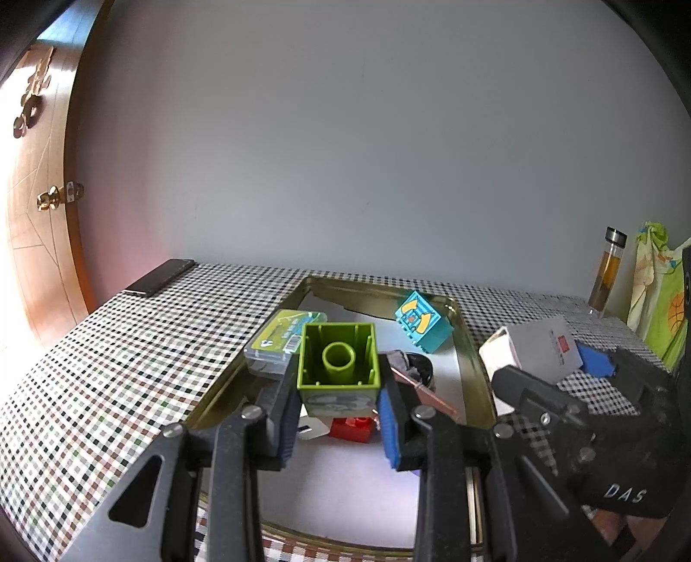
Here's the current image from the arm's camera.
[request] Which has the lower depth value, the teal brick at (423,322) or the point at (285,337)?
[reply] the point at (285,337)
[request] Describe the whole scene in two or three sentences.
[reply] A black gripper holds a green toy block above a gold-rimmed tray containing several small colorful items. The tray rests on a surface covered with a checked cloth, with a few other objects around it. Behind it is a plain grey wall, and a wooden door stands open on the left.
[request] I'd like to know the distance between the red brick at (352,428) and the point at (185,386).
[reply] roughly 0.161 m
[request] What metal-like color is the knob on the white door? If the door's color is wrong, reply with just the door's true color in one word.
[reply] Brown
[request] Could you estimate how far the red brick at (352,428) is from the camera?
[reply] roughly 0.169 m
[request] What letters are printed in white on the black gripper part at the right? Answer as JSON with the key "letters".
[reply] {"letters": "DAS"}
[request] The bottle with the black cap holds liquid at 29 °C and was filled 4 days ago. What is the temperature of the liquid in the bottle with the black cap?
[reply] The liquid in the bottle is at 29 °C.
